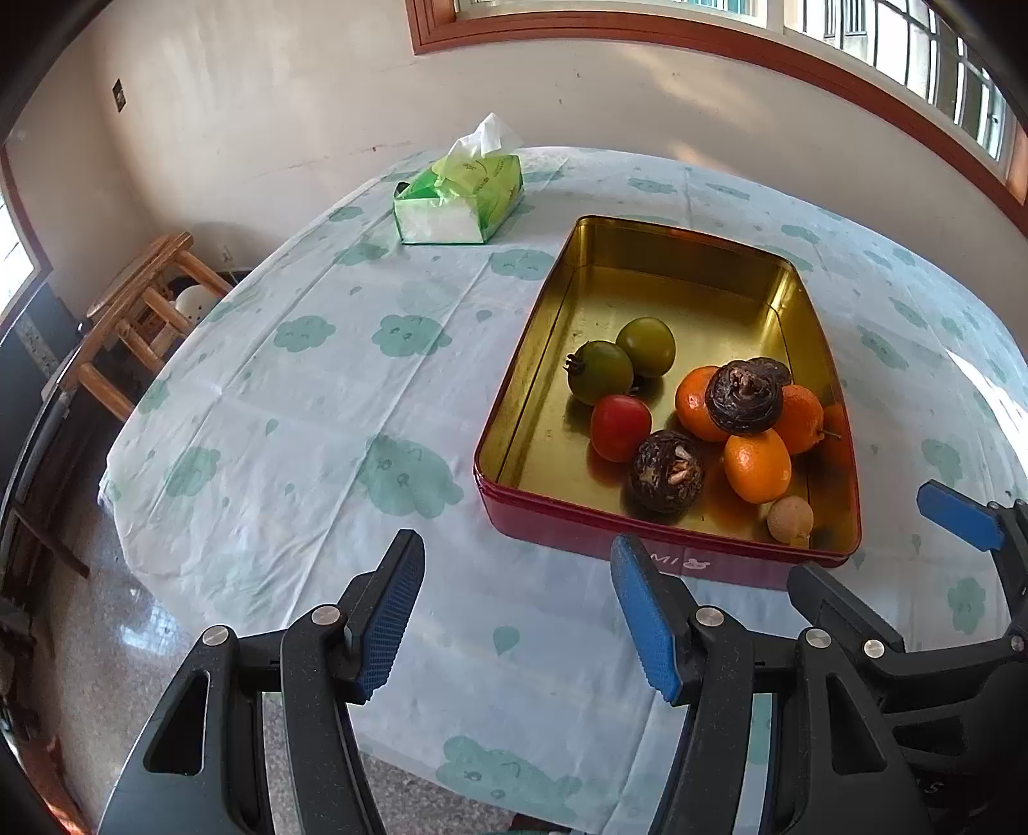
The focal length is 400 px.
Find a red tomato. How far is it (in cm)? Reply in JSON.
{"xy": [622, 421], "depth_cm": 18.9}
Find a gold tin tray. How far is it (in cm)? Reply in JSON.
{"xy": [730, 300], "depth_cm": 27.5}
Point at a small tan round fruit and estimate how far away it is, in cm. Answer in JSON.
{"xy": [790, 517], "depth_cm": 15.5}
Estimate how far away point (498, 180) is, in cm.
33.6
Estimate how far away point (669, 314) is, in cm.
26.8
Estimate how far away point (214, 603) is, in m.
0.171
